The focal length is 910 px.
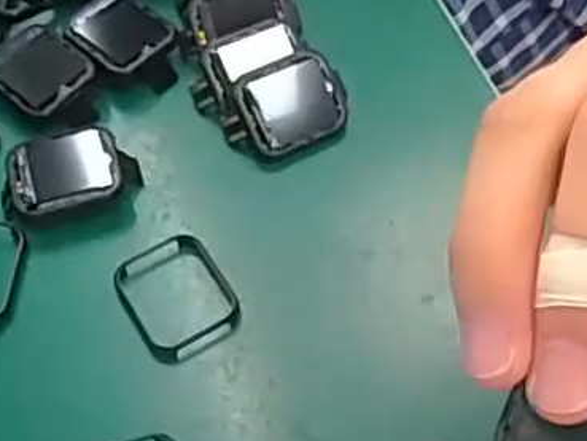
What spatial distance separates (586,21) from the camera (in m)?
0.715

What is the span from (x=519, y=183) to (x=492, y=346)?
0.029 m

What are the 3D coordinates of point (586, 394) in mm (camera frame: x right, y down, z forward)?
(50, 30, 153)

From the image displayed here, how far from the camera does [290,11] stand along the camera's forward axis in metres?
0.408

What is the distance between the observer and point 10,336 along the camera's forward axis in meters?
0.345

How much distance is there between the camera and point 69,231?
0.370 metres

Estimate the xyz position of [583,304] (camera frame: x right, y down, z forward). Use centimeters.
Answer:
(4.8, 1.4, 15.0)

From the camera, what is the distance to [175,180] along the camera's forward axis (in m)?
0.381

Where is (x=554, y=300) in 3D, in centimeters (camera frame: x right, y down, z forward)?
(4.4, 1.4, 15.3)

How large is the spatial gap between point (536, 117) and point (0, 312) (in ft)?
0.788

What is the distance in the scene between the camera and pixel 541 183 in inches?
6.25

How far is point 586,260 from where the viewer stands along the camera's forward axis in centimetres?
15.1

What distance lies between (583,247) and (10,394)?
244 millimetres

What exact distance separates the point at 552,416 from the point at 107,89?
0.287 m

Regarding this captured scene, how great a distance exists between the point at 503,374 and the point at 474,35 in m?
0.557

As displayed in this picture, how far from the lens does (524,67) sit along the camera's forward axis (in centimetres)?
72.1

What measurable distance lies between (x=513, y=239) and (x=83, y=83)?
270 millimetres

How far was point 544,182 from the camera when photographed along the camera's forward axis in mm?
159
